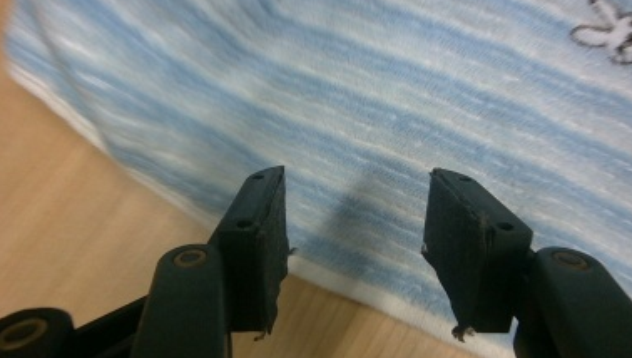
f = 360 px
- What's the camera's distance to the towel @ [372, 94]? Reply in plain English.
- The photo places the towel @ [372, 94] at a depth of 147 mm.
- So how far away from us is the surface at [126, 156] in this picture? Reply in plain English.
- The distance from the camera to the surface at [126, 156] comes out to 155 mm.
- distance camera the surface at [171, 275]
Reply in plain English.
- From the lens, the surface at [171, 275] is about 67 mm away.
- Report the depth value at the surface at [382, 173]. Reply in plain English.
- Relative to the camera, the surface at [382, 173] sits at a depth of 146 mm.
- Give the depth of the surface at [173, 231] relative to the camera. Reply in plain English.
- The camera is separated from the surface at [173, 231] by 152 mm.
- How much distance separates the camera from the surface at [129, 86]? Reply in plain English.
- From where the picture was taken, the surface at [129, 86] is about 156 mm away.
